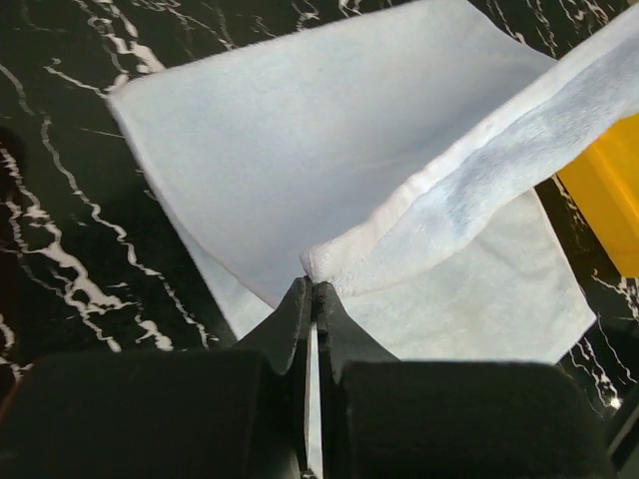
Distance of pixel <313, 66> from the lens?
Options: 203 mm | 343 mm
343 mm

From this vantage point, how far off is pixel <118, 55>?
Options: 564 mm | 293 mm
293 mm

the depth at pixel <145, 72>?
Options: 633 mm | 297 mm | 1351 mm
297 mm

Depth-wise, pixel <240, 175> or pixel <459, 182>: which comes first?
Options: pixel <459, 182> | pixel <240, 175>
pixel <459, 182>

What distance is pixel <263, 45> from the camera at?
Options: 331 mm | 493 mm
331 mm

